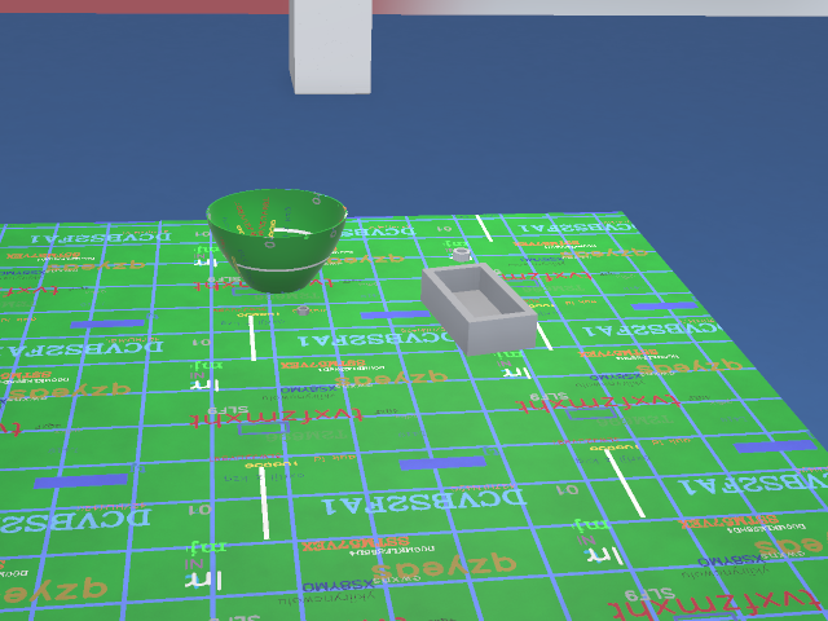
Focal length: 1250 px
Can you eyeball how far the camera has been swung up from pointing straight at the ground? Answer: 65°
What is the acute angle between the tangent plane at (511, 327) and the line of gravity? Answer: 0°
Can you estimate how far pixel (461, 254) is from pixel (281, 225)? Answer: 6.9 in
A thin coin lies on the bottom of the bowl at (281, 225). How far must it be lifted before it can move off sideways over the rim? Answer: 2.5 in
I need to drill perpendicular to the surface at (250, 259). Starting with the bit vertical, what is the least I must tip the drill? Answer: 65°
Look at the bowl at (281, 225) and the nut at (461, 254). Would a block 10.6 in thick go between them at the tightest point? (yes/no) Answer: No
